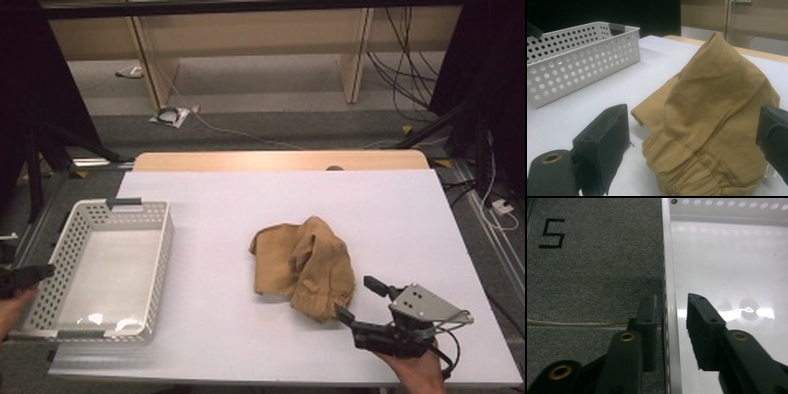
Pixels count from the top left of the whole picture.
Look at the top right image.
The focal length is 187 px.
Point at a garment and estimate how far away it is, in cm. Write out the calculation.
Pixel: (708, 111)
Edge pixels: (658, 183), (768, 80)
Size in pixels = √((768 − 658)² + (183 − 80)²) = 151 px
Real size ≈ 15.4 cm
Distance from the camera = focal length × real size / size in pixels = 187 × 15.4 / 151 = 19.1 cm
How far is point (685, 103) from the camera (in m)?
0.193
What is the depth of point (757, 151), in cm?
18.3
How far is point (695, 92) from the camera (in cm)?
19.0
